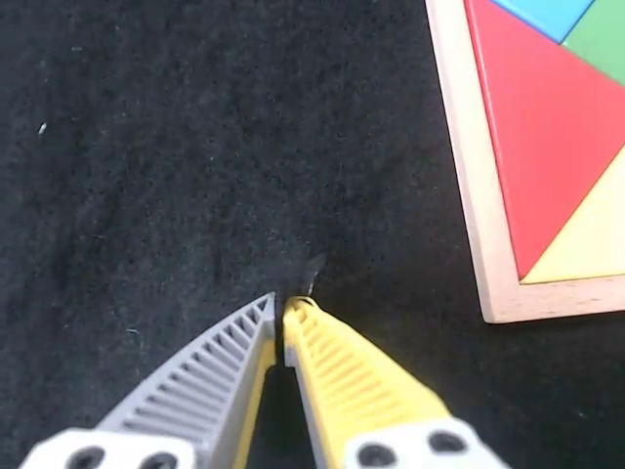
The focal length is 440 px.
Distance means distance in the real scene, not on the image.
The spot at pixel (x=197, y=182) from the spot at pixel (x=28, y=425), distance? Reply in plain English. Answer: The distance of the spot at pixel (x=197, y=182) from the spot at pixel (x=28, y=425) is about 3.6 in.
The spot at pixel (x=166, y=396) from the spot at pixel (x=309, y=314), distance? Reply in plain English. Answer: The distance of the spot at pixel (x=166, y=396) from the spot at pixel (x=309, y=314) is about 1.7 in.
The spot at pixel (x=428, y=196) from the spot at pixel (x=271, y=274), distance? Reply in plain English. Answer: The distance of the spot at pixel (x=428, y=196) from the spot at pixel (x=271, y=274) is about 2.2 in.
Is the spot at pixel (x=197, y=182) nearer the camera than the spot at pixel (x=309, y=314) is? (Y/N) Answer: N
